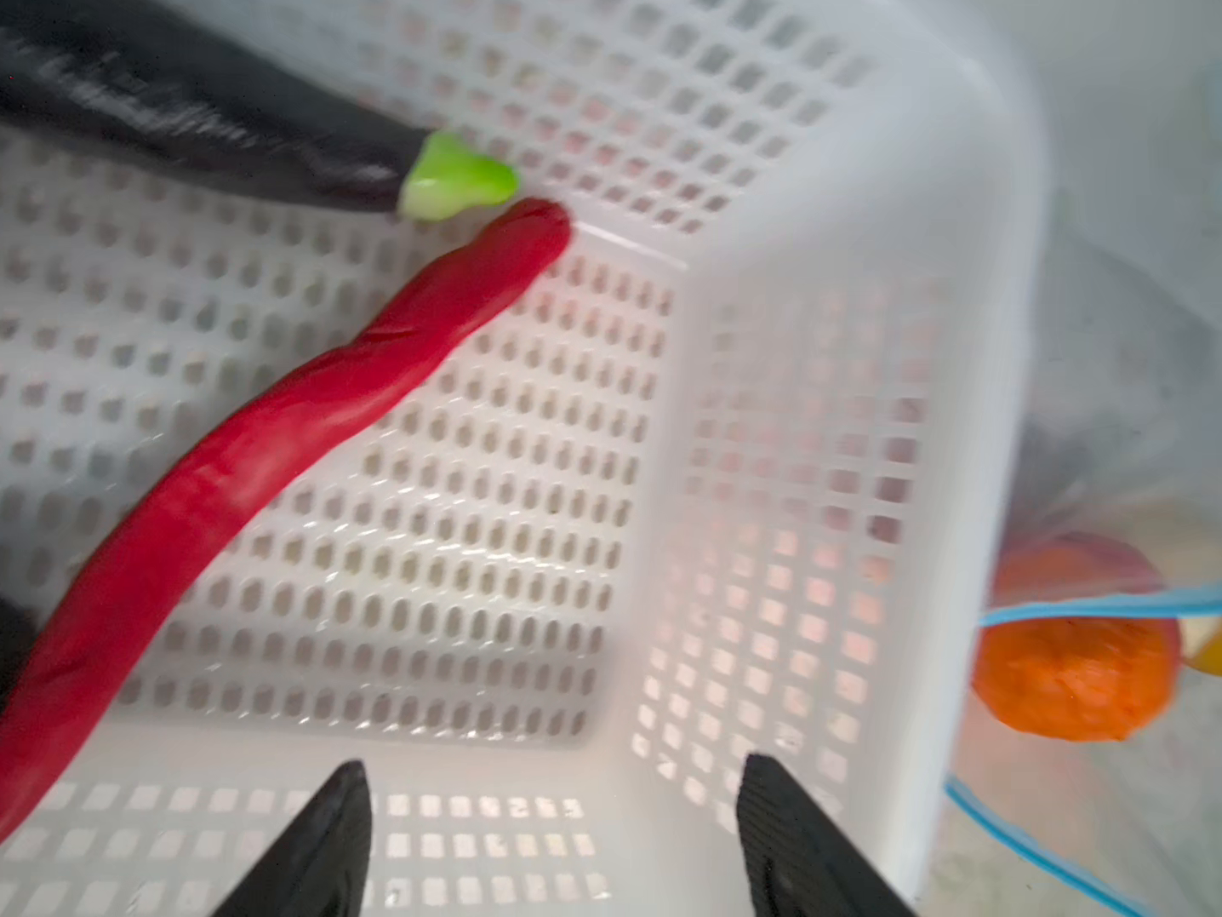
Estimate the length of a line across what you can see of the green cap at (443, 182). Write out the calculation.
Actual span ≈ 2.7 cm
Opposite edges: (413, 166), (488, 206)
Span in pixels = sqrt((488 - 413)^2 + (206 - 166)^2) = 85 px
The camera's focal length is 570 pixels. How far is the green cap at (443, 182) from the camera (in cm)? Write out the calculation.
Depth = focal length * actual span / span in pixels = 570 * 2.7 / 85 = 18.1 cm
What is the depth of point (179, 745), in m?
0.188
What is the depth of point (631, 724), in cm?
22.5
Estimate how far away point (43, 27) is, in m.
0.129
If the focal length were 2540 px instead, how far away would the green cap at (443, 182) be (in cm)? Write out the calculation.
Depth = focal length * actual span / span in pixels = 2540 * 2.7 / 85 = 80.7 cm
